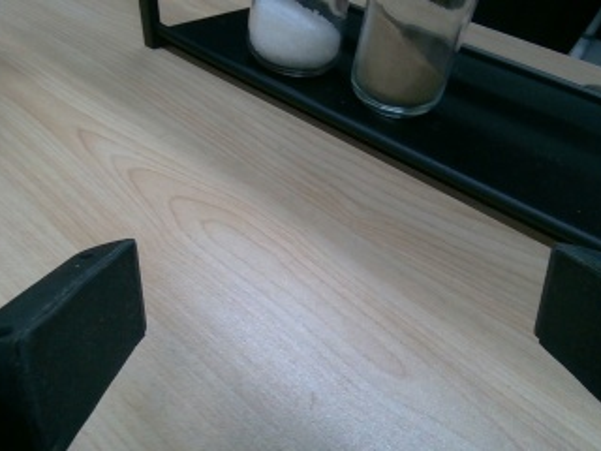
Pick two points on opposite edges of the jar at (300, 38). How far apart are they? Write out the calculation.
Real size ≈ 6.1 cm
Edges: (248, 38), (340, 38)
Apparent size = 340 - 248 = 92 px
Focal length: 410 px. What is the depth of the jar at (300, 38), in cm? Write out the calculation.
Distance from the camera = focal length * real size / apparent size = 410 * 6.1 / 92 = 27.2 cm
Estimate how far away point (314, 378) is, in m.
0.137
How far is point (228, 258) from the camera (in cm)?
16.9
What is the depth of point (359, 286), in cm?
16.8
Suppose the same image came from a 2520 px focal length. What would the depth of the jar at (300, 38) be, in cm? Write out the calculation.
Distance from the camera = focal length * real size / apparent size = 2520 * 6.1 / 92 = 167.1 cm
